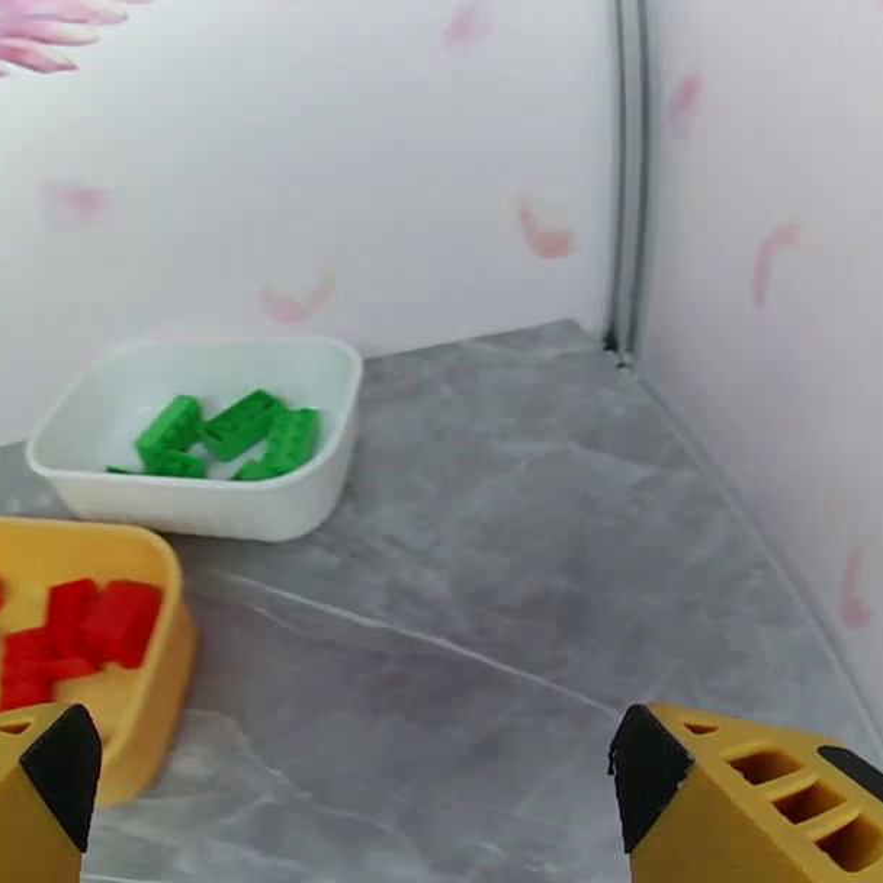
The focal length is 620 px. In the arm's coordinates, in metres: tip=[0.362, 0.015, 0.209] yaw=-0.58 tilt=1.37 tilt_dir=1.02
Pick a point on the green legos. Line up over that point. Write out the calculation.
Green legos: at (227, 433)
Spot straight below the gripper: below the image
Gap right in the image ≈ -0.120 m
Gap up in the image ≈ 0.325 m
Image right, in the arm's axes = (cos(yaw), sin(yaw)) = (cos(-0.58), sin(-0.58)) = (0.836, -0.548)
Image up, in the arm's axes = (-sin(yaw), cos(yaw)) = (0.548, 0.836)
Move = gap right × image right + gap up × image up = -0.120 × (0.836, -0.548) + 0.325 × (0.548, 0.836) = (0.078, 0.337) m
New position = tip + move = (0.362, 0.015) + (0.078, 0.337) = (0.440, 0.352) m
Distance to move = √(0.078² + 0.337²) = 0.346 m
Already lined up (within 0.02 m)? 0.346 ≥ 0.02, so no
